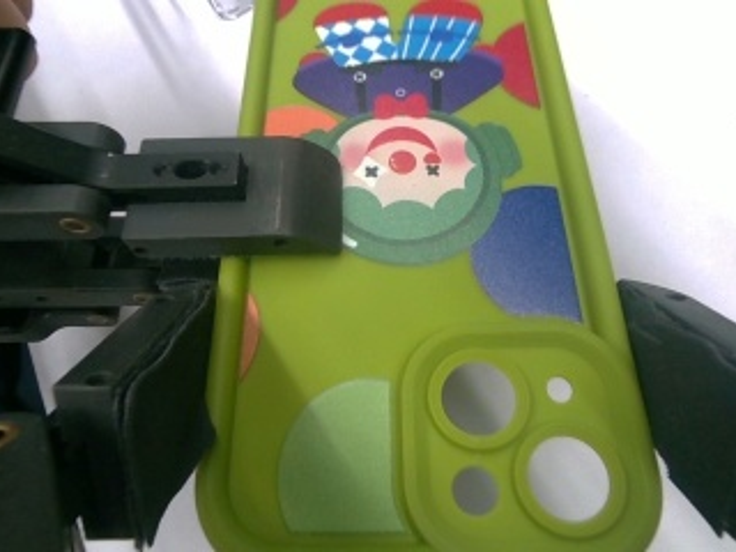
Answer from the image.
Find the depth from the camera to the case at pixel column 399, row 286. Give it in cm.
9.0
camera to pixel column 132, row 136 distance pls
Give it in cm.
22.4
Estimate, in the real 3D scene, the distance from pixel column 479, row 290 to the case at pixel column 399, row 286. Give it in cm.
1.4
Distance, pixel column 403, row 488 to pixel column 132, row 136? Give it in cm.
20.7
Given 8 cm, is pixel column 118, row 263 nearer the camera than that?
No.
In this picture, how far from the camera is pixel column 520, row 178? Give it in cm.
9.8
